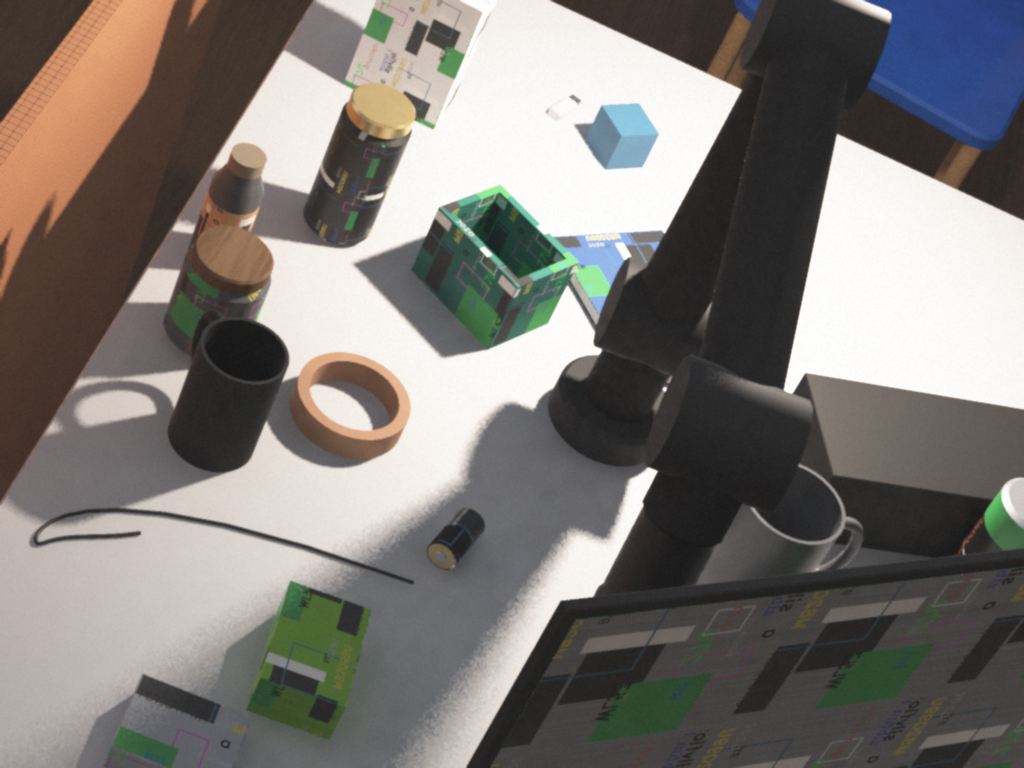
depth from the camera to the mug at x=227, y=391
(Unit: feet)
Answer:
6.1 feet
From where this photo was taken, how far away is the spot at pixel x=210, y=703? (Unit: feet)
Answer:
5.7 feet
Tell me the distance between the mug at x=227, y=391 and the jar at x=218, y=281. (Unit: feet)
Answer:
0.4 feet
